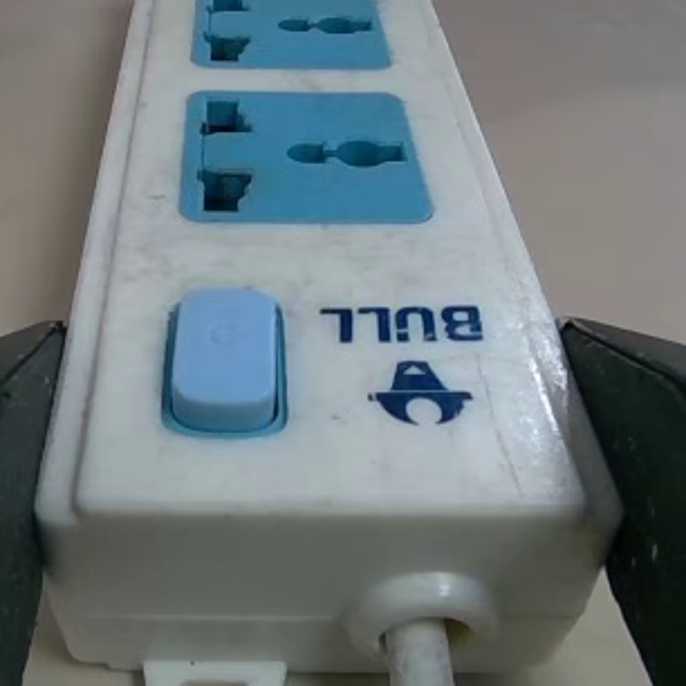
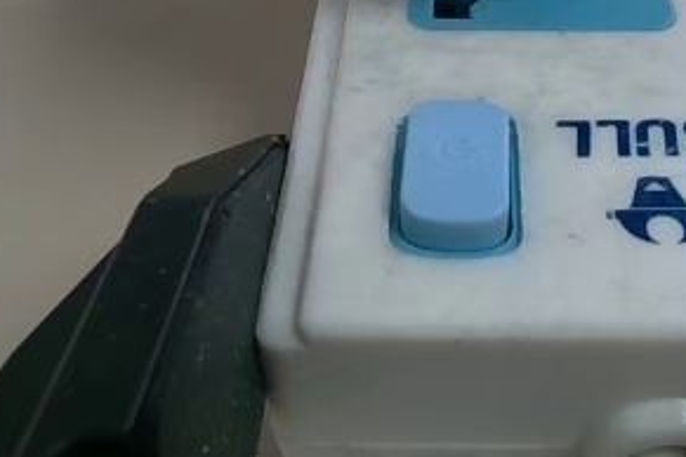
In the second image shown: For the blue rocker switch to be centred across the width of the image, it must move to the left.
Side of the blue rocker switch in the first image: left.
